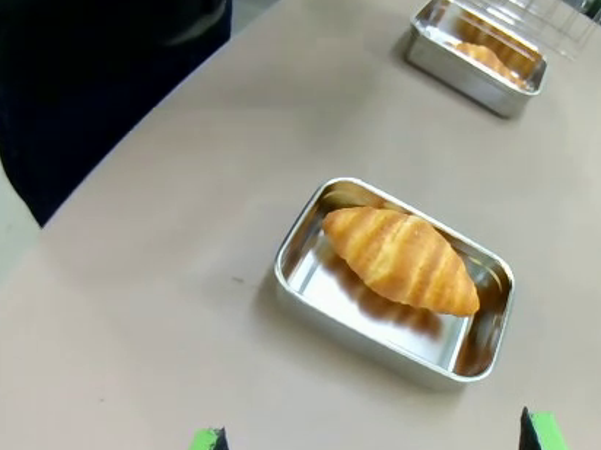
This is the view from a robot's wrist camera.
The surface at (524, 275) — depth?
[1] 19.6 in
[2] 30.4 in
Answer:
1
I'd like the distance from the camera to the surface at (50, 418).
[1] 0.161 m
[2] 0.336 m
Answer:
2
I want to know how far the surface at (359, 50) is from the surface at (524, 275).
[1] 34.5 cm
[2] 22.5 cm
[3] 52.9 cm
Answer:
1
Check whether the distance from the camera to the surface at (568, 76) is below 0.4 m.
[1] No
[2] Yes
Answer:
1
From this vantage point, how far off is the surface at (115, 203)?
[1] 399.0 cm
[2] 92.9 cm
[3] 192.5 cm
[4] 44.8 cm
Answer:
4
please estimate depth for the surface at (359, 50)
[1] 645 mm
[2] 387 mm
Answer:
1
